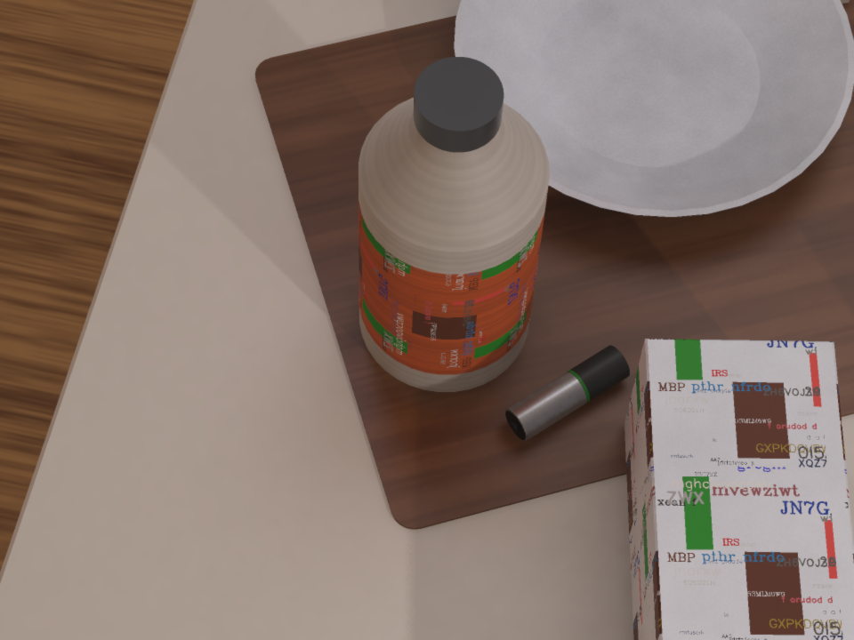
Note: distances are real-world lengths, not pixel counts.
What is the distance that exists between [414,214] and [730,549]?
15.7cm

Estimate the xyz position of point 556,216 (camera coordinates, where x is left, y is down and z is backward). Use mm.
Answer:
(-53, -42, -874)

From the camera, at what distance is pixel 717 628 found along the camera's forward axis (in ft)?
2.346

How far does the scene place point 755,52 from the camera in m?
0.910

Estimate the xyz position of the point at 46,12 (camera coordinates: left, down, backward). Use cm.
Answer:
(30.2, -24.4, -170.5)

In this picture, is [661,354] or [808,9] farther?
[808,9]

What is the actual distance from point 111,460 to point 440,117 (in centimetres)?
20.5

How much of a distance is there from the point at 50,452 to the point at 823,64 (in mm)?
354

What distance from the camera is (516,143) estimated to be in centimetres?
73.9

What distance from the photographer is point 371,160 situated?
74.9cm

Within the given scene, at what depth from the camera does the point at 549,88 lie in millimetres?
899

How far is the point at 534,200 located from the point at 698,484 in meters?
0.114

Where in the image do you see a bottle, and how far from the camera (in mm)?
(449, 229), 736 mm

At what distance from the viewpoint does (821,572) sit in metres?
0.725

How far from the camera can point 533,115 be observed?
34.94 inches

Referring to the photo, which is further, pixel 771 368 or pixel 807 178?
pixel 807 178

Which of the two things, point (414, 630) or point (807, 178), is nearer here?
point (414, 630)

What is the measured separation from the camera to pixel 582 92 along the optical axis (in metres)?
0.899
